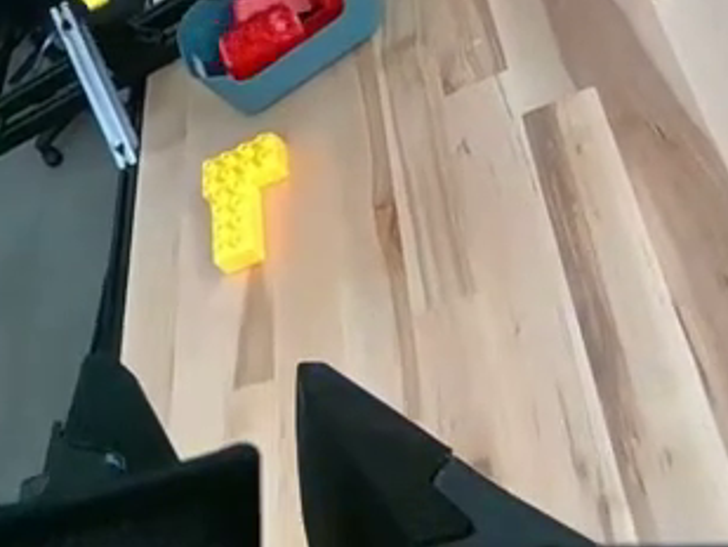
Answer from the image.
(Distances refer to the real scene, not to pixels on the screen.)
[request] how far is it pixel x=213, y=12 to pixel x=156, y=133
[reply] 12.0 cm
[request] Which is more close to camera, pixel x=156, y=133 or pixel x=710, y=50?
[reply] pixel x=710, y=50
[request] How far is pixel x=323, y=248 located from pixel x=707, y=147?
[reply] 22.5 cm
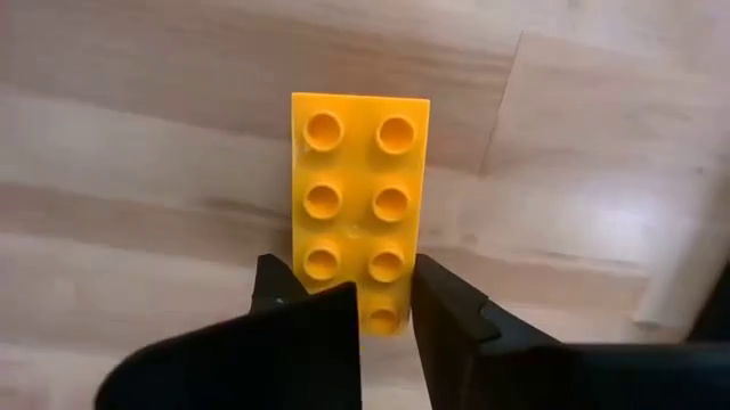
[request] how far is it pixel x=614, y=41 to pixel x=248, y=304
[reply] 14.2 cm
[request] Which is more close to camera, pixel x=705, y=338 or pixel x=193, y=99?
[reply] pixel x=193, y=99
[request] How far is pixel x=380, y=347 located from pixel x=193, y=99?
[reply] 10.3 cm
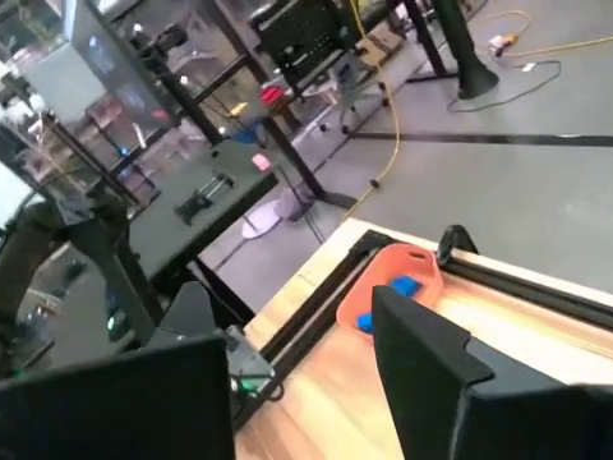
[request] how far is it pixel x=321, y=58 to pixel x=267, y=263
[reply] 124.1 cm
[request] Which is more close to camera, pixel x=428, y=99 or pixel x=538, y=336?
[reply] pixel x=538, y=336
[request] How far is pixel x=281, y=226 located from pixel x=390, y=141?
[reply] 96.3 cm
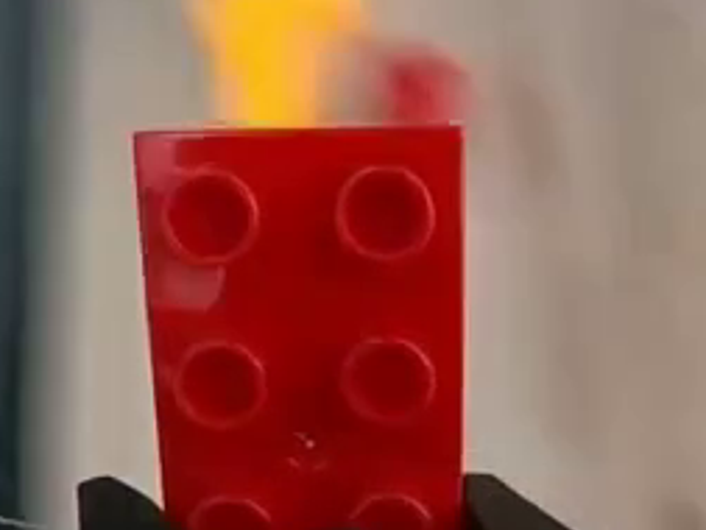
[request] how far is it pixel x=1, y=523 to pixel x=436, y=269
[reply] 32.1 cm
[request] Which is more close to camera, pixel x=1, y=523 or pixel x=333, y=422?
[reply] pixel x=333, y=422
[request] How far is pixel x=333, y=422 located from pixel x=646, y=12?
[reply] 33.4 cm
